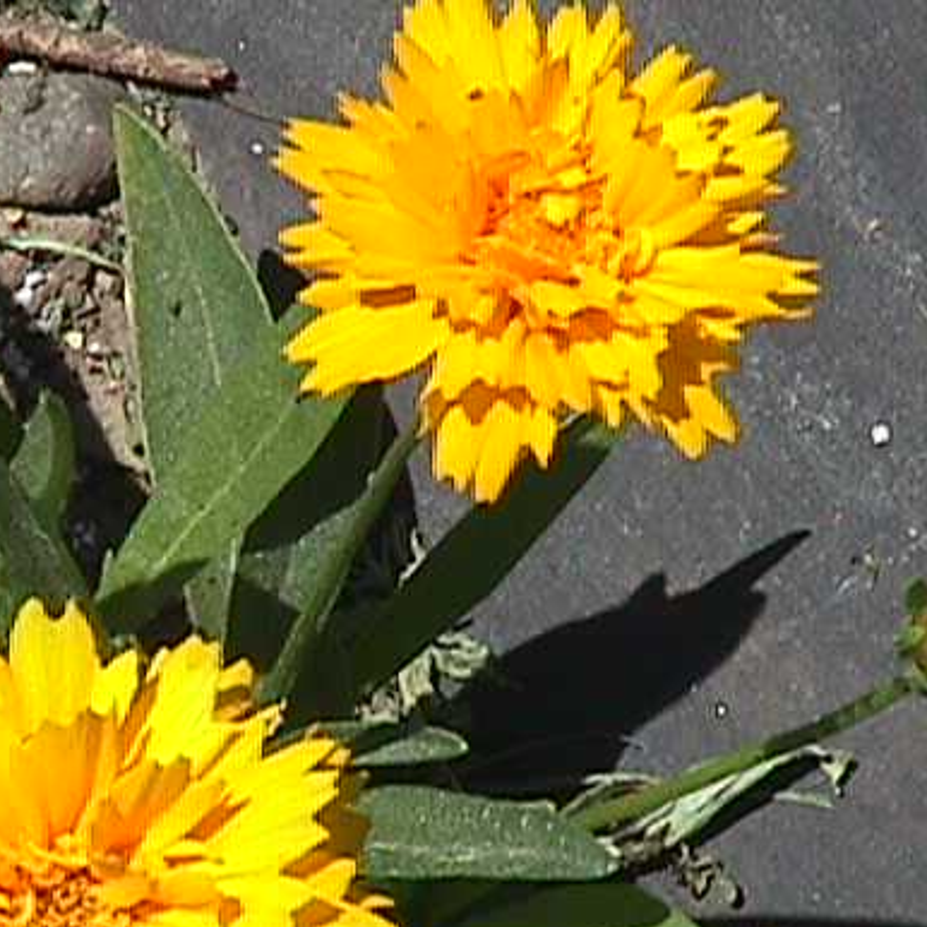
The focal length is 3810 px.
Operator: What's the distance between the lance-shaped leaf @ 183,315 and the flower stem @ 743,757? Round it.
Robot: 7 centimeters
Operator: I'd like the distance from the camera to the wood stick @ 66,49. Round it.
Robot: 38 centimeters
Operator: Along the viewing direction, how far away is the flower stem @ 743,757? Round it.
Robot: 31 centimeters
